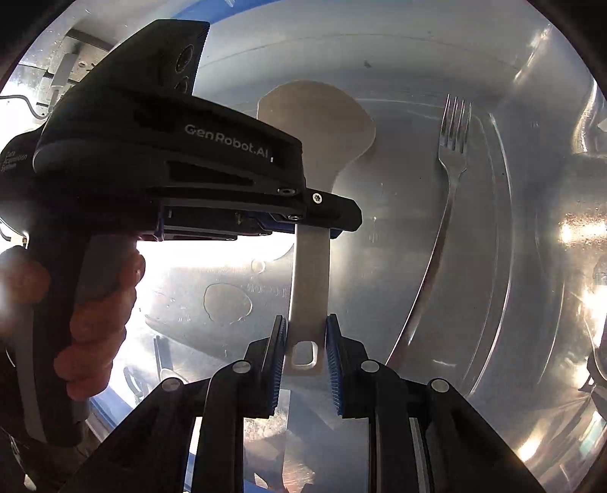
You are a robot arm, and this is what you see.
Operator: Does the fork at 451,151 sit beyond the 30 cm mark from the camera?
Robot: Nope.
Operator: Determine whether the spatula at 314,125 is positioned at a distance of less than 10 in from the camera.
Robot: Yep.
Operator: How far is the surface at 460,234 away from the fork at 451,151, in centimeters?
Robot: 6 cm or so.
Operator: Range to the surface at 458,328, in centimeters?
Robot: The surface at 458,328 sits about 14 cm away.
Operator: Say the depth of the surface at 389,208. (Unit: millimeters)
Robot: About 155 mm from the camera.
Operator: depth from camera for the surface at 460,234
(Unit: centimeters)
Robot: Looks like 14 cm.
